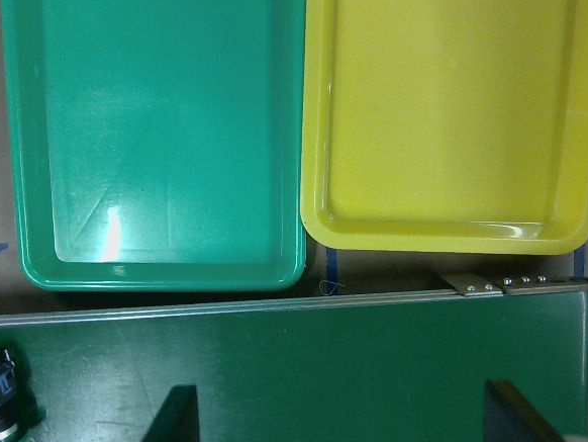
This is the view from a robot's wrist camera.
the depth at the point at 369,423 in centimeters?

Around 38.9 centimeters

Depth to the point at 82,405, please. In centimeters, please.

Around 38.2 centimeters

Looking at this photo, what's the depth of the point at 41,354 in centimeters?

Around 37.7 centimeters

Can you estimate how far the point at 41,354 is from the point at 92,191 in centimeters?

Around 14.5 centimeters

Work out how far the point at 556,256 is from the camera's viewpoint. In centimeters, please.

Around 44.6 centimeters

